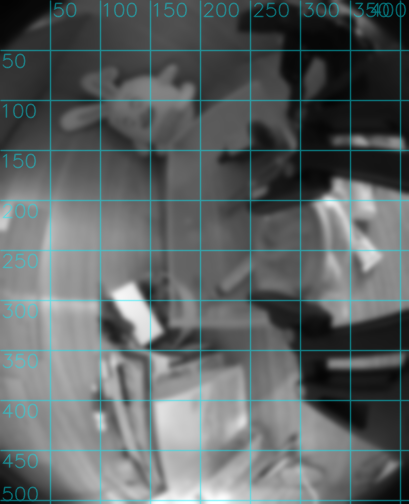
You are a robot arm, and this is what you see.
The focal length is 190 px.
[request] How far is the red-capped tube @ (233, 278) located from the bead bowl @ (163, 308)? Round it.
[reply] 9 cm
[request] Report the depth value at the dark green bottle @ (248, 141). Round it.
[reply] 19 cm
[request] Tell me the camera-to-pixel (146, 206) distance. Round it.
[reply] 33 cm
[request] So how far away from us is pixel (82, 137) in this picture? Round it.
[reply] 26 cm
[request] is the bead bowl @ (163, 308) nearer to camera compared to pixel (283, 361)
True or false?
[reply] False
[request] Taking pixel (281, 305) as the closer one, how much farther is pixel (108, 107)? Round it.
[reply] 19 cm
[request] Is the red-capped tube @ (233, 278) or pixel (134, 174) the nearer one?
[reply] The red-capped tube @ (233, 278)
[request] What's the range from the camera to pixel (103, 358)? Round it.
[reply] 18 cm
